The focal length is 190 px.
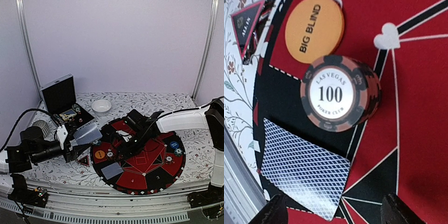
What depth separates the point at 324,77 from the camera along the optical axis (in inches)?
3.70

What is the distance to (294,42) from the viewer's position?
12.5 centimetres

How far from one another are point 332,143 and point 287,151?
0.133 feet

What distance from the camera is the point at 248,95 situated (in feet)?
0.567

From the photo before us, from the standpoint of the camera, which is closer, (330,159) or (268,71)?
(330,159)

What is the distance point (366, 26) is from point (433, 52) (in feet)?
0.138

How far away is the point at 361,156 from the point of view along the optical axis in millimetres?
117

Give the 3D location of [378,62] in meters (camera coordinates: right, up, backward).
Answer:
(0.024, 0.028, -0.102)

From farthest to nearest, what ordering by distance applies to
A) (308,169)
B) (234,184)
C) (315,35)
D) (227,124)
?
(234,184)
(227,124)
(308,169)
(315,35)

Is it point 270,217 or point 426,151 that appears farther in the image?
point 426,151

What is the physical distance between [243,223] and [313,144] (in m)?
0.231

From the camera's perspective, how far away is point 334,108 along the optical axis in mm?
93

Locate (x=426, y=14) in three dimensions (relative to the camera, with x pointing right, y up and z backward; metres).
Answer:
(0.050, 0.052, -0.083)

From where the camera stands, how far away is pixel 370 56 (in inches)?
4.10

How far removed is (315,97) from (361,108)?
1.05 inches

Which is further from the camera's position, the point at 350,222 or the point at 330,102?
the point at 350,222

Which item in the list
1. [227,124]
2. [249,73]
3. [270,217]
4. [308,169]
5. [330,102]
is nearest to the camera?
[270,217]

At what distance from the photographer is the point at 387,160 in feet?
0.355

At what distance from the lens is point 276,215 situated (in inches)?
3.07

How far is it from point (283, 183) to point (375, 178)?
0.273ft

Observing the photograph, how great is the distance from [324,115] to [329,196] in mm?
72

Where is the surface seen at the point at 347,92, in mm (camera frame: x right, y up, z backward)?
(5, 9, -89)

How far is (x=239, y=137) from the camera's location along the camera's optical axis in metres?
0.194
